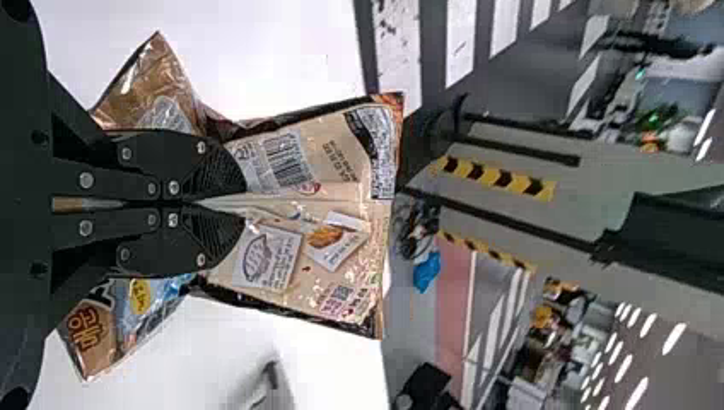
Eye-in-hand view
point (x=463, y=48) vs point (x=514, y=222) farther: point (x=463, y=48)
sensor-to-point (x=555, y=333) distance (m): 10.68
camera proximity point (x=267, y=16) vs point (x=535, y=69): point (x=267, y=16)
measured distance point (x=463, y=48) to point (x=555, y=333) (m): 10.71
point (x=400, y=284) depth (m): 2.79
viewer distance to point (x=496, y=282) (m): 5.47
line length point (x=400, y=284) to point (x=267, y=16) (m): 2.53
